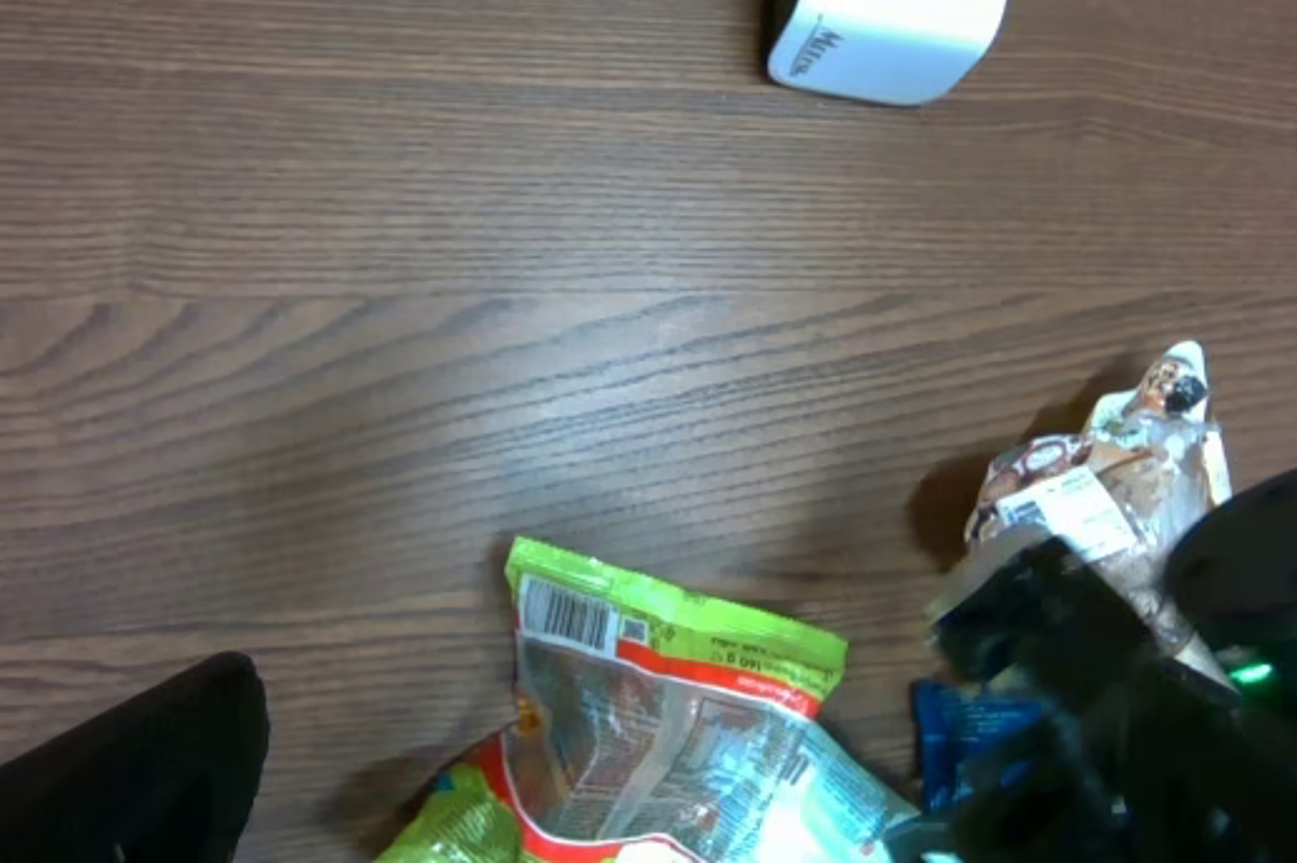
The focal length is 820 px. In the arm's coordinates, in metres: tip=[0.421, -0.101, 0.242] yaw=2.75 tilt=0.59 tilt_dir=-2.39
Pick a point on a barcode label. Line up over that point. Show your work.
Barcode label: pixel (570, 620)
Where the gripper would land: (522, 545)
Error right in the picture ≈ 0.018 m
Error up in the picture ≈ -0.027 m
Picture right, in the arm's axes = (cos(yaw), sin(yaw)) = (cos(2.75), sin(2.75)) = (-0.924, 0.382)
Picture up, in the arm's axes = (-sin(yaw), cos(yaw)) = (-0.382, -0.924)
Move = error right · picture right + error up · picture up = 0.018 · (-0.924, 0.382) + (-0.027) · (-0.382, -0.924) = (-0.006, 0.032) m
Goal = tip + move = (0.421, -0.101) + (-0.006, 0.032) = (0.415, -0.069) m
Distance to move = √((-0.006)² + 0.032²) = 0.033 m
Lined up before moving (within 0.02 m)? 0.033 ≥ 0.02, so no
